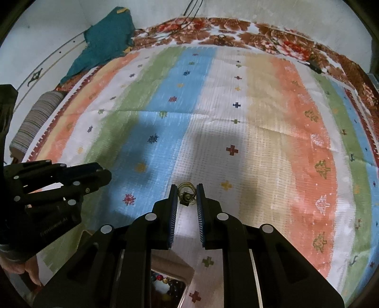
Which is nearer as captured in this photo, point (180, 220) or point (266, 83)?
point (180, 220)

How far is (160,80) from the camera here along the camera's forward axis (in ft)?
1.187

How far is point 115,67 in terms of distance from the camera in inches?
18.63

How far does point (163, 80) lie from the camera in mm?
359

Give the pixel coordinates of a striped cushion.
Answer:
(35, 119)

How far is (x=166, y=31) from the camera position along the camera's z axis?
58.2 centimetres

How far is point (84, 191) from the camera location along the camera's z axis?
4.04 inches

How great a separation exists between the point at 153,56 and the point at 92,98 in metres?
0.283

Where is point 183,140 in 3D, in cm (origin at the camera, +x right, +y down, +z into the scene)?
(-0.9, -2.5, 24.9)

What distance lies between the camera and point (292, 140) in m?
0.222

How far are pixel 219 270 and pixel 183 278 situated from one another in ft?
0.230

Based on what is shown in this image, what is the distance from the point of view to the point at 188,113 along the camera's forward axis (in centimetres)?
28.0

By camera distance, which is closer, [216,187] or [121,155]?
[216,187]

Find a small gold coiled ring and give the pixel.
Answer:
(186, 195)

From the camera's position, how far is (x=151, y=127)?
0.277 metres

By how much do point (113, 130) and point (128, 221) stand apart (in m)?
0.196

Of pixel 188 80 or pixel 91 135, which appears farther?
pixel 188 80

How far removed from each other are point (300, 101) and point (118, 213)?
46.0 cm

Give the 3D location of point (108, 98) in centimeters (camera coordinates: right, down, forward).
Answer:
(-23.5, -16.4, 35.6)
